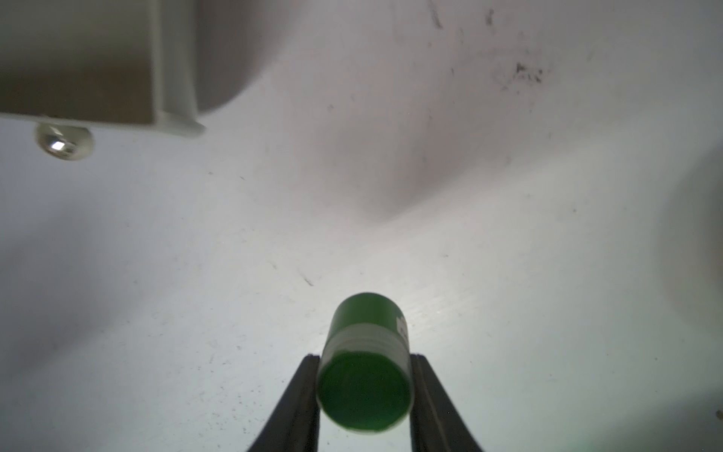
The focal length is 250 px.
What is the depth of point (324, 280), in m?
0.20
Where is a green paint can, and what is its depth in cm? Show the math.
Location: (365, 391)
Edge pixels: (320, 362), (409, 362)
Span in pixels = 409 − 320 = 89 px
Physical span ≈ 2.9 cm
Depth = focal length × physical span ÷ span in pixels = 250 × 2.9 ÷ 89 = 8.1 cm
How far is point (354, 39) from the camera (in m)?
0.17
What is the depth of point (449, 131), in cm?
16.4
